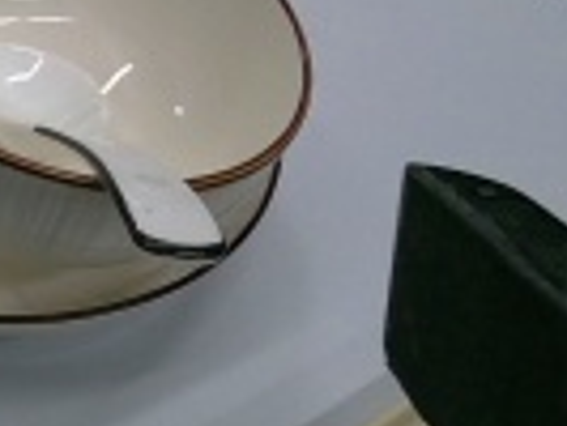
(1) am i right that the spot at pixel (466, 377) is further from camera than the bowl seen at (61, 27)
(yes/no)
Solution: No
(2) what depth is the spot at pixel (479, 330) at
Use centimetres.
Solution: 9.3
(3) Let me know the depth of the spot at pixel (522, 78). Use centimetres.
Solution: 41.4
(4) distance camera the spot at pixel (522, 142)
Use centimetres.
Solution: 38.2
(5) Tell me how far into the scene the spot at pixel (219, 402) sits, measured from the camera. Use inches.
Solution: 9.6
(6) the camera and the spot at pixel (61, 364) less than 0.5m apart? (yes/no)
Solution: Yes
